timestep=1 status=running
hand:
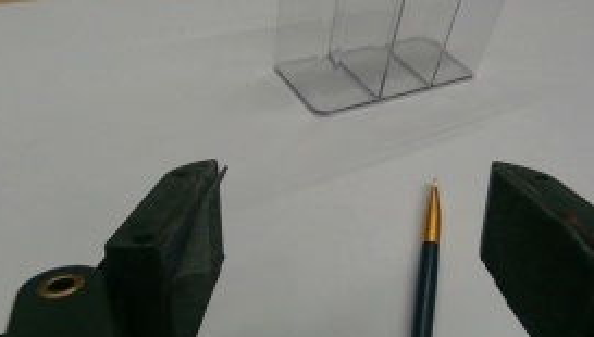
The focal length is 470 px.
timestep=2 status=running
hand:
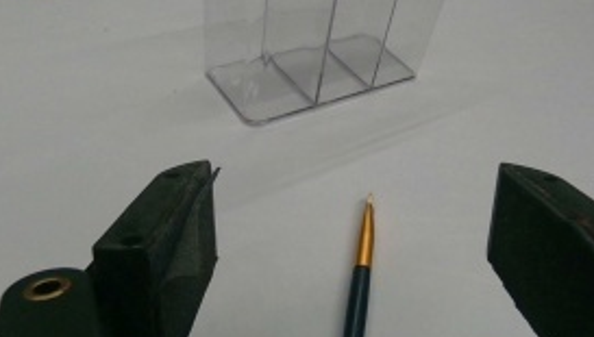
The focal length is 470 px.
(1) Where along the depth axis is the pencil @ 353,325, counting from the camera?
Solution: 17.5 cm
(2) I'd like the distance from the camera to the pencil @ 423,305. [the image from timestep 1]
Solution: 18.0 cm
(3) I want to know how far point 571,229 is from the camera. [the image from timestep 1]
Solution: 7.4 cm
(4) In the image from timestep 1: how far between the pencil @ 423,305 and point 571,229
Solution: 11.5 cm
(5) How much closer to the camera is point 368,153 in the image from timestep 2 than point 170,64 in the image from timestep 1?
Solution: 4.3 cm
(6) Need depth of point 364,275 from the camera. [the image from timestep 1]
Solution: 19.1 cm
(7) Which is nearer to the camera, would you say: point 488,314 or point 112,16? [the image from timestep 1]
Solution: Point 488,314
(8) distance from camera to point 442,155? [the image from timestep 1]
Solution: 25.5 cm
